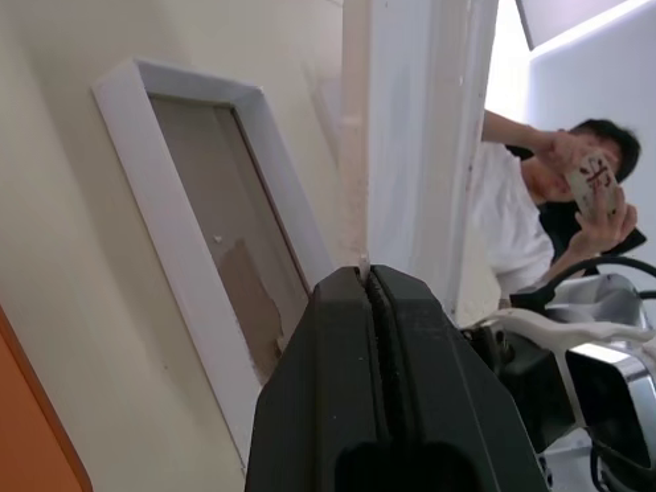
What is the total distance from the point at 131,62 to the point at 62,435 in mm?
130

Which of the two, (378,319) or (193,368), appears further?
(193,368)

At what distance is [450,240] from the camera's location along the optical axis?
15.2 cm

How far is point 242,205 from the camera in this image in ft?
0.801

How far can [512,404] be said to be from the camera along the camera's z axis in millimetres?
65

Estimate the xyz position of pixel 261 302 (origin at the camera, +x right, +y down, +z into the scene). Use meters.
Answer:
(-0.029, 0.025, 0.227)

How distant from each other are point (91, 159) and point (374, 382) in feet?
0.495

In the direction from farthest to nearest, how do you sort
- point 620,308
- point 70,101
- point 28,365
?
point 620,308
point 70,101
point 28,365

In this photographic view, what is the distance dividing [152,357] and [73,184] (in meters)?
0.062

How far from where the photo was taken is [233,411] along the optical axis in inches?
7.35

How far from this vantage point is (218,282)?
192 millimetres

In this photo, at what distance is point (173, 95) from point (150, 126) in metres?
0.046

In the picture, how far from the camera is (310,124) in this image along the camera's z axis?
34.9cm

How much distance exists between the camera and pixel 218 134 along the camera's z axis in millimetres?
249

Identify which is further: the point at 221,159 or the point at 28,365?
the point at 221,159

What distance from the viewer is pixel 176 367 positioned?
175mm

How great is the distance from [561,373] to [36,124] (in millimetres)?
229

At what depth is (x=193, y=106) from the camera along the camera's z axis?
0.239m

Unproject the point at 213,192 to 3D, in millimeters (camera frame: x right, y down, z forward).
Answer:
(-50, -23, 229)

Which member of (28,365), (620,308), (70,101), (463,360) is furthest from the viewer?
(620,308)

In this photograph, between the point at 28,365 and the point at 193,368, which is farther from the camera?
the point at 193,368

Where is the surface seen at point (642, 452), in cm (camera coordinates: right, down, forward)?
(11.7, 7.7, 19.6)

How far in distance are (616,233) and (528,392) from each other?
2.553 feet
